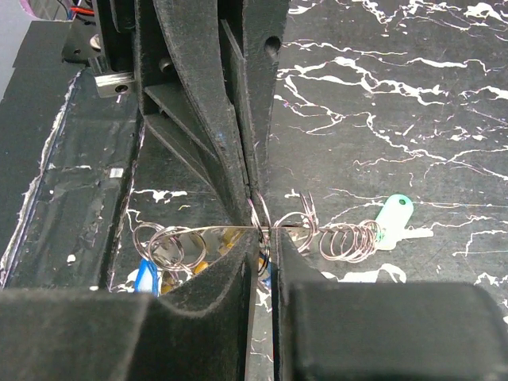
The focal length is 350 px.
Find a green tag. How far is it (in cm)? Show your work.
Pixel: (396, 212)
Opposite edges: (377, 216), (403, 228)
Span in the image = sqrt((403 - 377)^2 + (228 - 216)^2) = 29 px
Actual span ≈ 2.3 cm
Depth = focal length * actual span / span in the image = 350 * 2.3 / 29 = 27.8 cm
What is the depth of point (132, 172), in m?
0.284
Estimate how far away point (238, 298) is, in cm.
8.8
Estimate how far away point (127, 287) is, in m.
0.242
